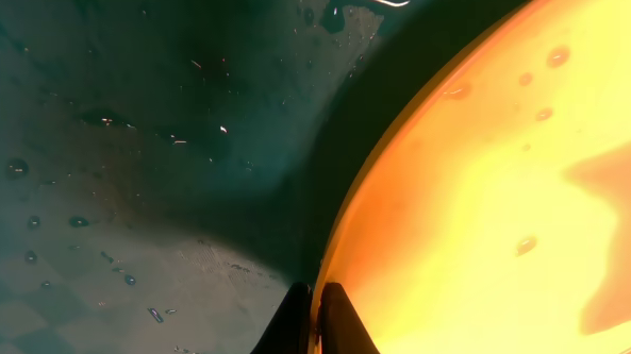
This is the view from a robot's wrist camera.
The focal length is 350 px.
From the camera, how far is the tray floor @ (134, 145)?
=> around 7.4 cm
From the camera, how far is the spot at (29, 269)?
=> around 8.3 cm
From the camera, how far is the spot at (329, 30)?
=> around 7.1 cm
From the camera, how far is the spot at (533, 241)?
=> around 10.5 cm
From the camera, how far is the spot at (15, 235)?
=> around 7.8 cm
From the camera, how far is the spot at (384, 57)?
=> around 7.5 cm
